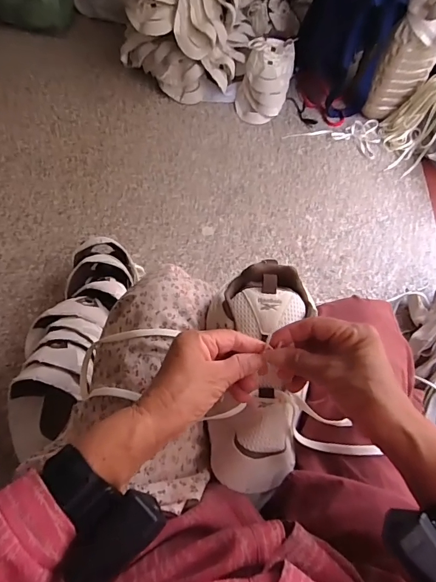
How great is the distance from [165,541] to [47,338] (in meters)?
0.503

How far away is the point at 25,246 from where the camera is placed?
1000mm

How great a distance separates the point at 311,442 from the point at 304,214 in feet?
2.566

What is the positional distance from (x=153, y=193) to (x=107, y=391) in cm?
79.4

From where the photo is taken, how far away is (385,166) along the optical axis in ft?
3.886

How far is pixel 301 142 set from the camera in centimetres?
122.8

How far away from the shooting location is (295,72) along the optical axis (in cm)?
131.7

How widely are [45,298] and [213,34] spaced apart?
2.925 feet

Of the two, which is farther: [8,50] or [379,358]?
[8,50]

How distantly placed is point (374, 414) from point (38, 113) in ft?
4.428

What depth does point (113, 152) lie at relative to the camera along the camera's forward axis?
116.5 centimetres

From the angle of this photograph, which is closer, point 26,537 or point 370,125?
point 26,537

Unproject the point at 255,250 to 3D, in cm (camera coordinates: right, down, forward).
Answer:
(9.8, -10.6, 101.0)

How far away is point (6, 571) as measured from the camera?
0.843 feet

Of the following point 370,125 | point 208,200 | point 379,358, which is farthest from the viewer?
point 370,125

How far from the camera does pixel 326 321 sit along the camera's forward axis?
0.343 meters

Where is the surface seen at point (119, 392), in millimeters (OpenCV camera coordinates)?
(-100, 103, 401)

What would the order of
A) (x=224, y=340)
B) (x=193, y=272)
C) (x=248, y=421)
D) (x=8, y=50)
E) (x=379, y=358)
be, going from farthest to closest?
(x=8, y=50) → (x=193, y=272) → (x=248, y=421) → (x=224, y=340) → (x=379, y=358)

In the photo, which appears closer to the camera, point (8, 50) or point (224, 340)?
point (224, 340)

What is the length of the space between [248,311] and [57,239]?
0.772m

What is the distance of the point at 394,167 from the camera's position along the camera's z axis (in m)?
1.178

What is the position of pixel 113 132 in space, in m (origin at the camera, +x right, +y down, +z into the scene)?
(-0.325, -0.498, 1.206)

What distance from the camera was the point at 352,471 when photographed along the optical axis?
14.87 inches
